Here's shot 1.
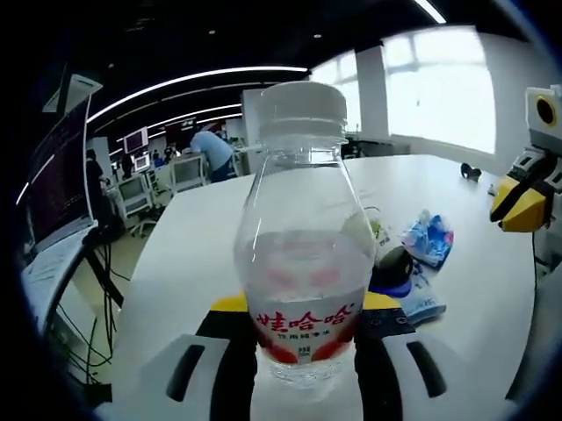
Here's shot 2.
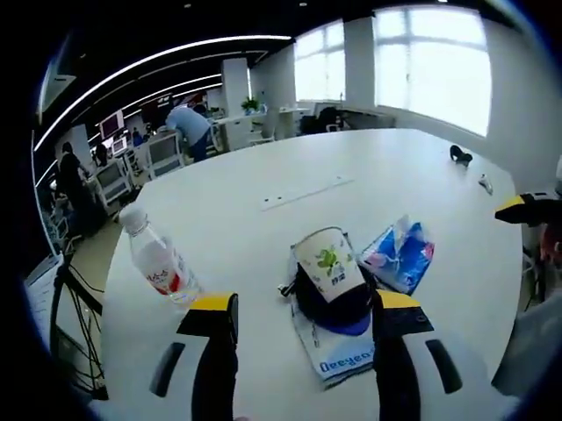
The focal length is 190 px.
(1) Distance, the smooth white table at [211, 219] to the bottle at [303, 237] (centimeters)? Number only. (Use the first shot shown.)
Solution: 50.3
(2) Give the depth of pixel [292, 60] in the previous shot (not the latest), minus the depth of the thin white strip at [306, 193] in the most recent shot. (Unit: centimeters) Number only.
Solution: 269.9
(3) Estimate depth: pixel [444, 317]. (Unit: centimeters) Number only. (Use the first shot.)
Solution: 16.2
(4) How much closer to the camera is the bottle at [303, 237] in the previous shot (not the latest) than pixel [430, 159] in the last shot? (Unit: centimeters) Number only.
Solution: 66.8
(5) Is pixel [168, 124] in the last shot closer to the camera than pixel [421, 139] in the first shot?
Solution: yes
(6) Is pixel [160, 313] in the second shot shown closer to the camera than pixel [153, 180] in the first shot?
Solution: yes
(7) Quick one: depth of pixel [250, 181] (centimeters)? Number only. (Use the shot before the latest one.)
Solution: 84.7
